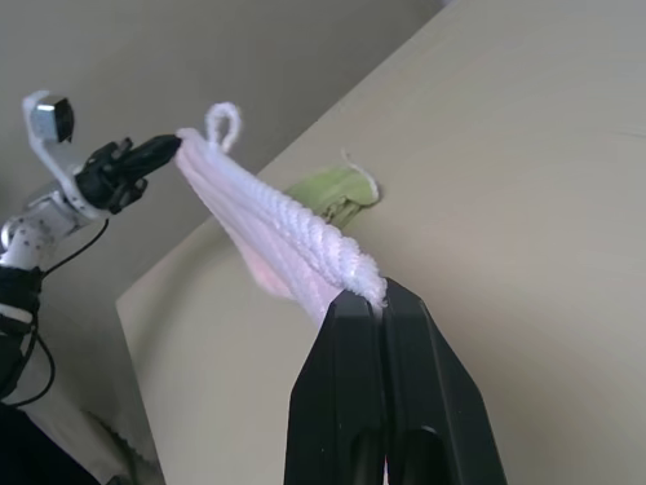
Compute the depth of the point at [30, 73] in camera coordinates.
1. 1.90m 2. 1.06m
2

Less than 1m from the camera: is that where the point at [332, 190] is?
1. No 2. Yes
2

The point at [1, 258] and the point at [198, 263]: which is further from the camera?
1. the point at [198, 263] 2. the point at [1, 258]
1

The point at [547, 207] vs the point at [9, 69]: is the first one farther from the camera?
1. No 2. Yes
1

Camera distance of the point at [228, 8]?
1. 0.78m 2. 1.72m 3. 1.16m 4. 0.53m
3

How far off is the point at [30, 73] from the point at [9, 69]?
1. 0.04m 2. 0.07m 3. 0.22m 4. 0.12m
1

